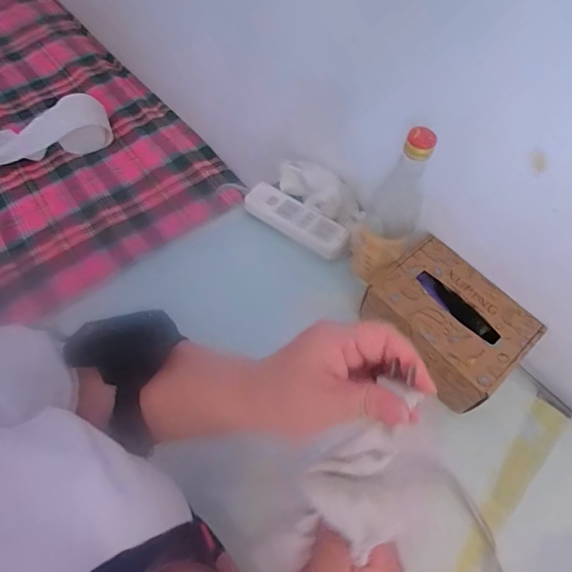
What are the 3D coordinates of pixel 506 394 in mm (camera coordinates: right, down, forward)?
(284, 137, 526)

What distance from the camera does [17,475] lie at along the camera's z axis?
0.702 ft

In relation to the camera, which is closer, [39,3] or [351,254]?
[351,254]

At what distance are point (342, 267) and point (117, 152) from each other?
69.9cm

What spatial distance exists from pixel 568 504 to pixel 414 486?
6.88 inches

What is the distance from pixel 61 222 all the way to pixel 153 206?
0.192 m

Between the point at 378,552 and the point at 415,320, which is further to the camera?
the point at 415,320

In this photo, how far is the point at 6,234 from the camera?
924 millimetres

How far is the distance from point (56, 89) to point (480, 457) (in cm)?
130.7

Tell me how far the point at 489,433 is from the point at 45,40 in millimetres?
1480

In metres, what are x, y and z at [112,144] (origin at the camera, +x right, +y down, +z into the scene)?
(-0.426, -0.353, 1.034)

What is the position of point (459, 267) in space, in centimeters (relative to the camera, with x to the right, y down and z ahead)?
(22.7, -2.6, 52.6)

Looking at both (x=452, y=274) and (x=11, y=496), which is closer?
(x=11, y=496)

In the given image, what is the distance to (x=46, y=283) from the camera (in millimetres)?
901

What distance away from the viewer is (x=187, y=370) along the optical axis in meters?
0.299

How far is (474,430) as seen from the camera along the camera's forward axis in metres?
0.520

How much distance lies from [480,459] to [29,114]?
122.4 cm

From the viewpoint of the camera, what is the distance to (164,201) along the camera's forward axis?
965 millimetres

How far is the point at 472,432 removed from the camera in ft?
1.703

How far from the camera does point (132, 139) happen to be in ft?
3.373

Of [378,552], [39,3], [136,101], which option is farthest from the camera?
[39,3]

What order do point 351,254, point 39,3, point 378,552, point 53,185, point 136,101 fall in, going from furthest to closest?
point 39,3, point 136,101, point 53,185, point 351,254, point 378,552

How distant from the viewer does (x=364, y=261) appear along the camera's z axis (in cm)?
54.7
